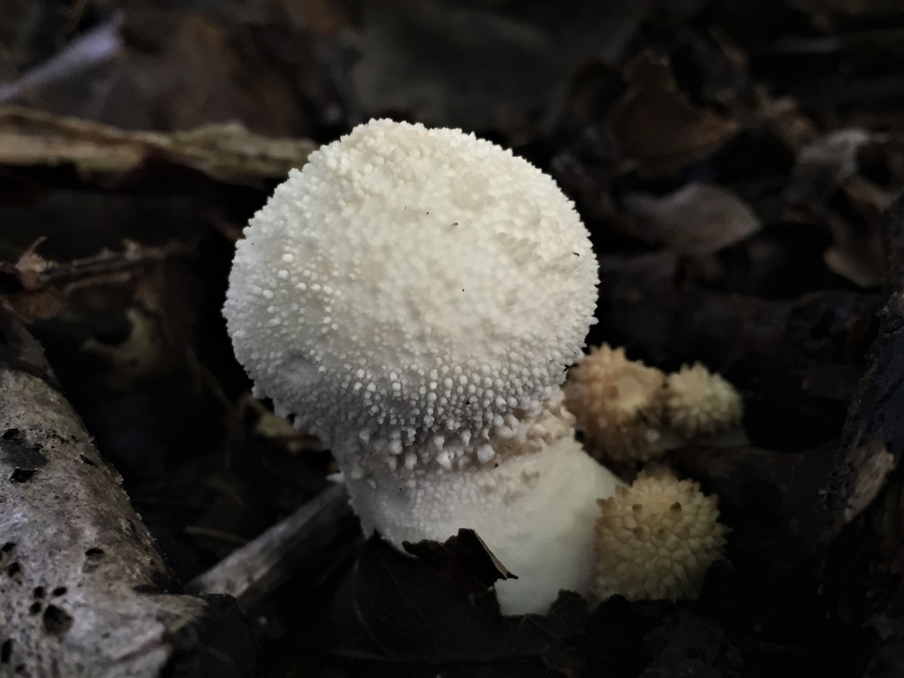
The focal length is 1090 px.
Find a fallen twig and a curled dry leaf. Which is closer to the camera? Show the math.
Fallen twig: at (280, 550), depth ≈ 13.5 cm
Curled dry leaf: at (860, 193), depth ≈ 17.4 cm
Depths: 13.5 < 17.4
Answer: fallen twig
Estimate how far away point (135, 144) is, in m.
0.17
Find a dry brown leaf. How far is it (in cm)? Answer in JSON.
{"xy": [694, 218], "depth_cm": 17.5}
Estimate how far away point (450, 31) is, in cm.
22.1
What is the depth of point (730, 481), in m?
0.13
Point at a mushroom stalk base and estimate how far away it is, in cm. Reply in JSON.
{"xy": [500, 513], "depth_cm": 12.3}
